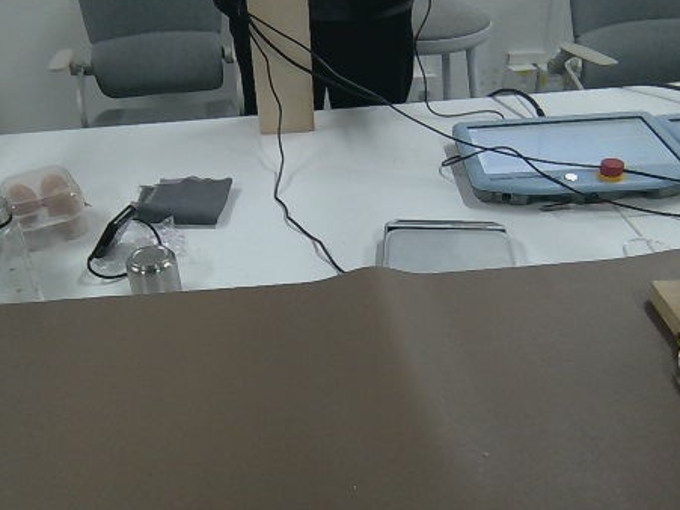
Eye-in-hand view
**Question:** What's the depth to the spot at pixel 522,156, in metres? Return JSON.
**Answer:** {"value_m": 1.003}

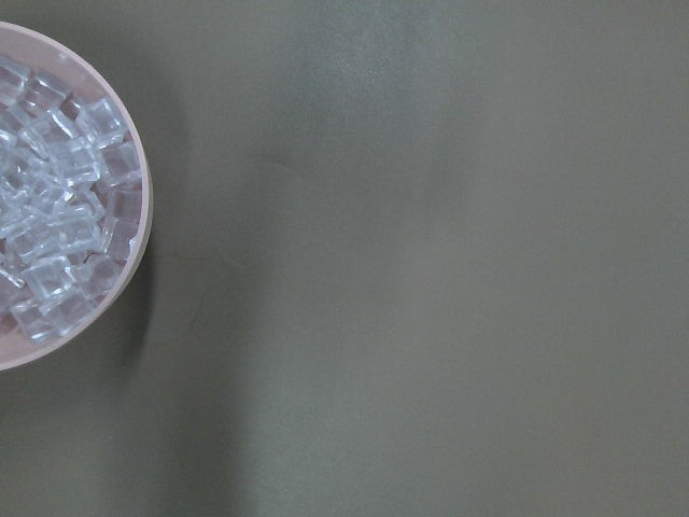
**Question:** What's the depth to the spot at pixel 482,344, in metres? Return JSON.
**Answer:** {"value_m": 0.396}

